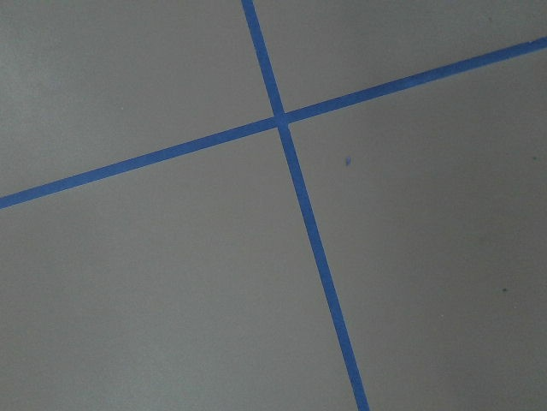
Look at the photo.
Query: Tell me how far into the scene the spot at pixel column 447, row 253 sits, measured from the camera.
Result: Estimated at 14.2 inches.
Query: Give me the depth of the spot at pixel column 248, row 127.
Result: The camera is 14.3 inches from the spot at pixel column 248, row 127.
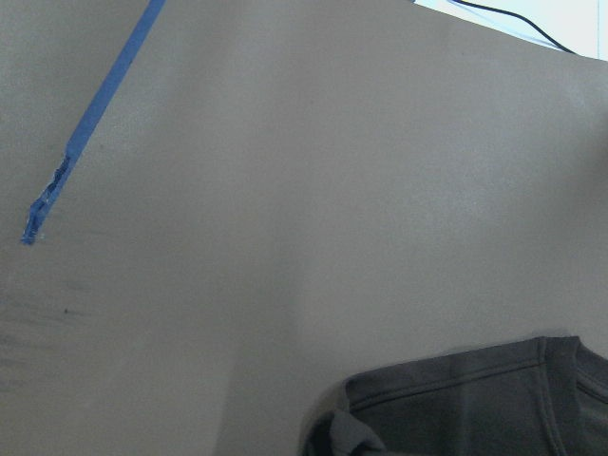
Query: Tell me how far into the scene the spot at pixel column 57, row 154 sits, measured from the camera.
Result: Estimated at 9.9 inches.
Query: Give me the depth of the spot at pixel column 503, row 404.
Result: The camera is 9.3 inches from the spot at pixel column 503, row 404.
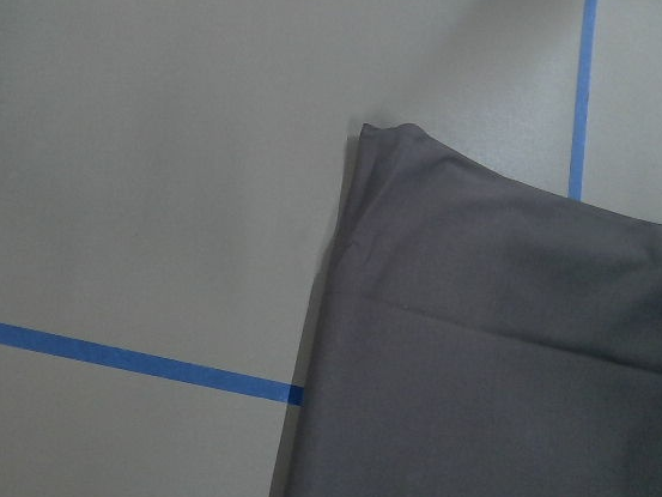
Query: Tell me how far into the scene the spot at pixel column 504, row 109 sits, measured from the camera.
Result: Estimated at 14.9 inches.
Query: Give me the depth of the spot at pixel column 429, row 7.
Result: The camera is 15.1 inches from the spot at pixel column 429, row 7.
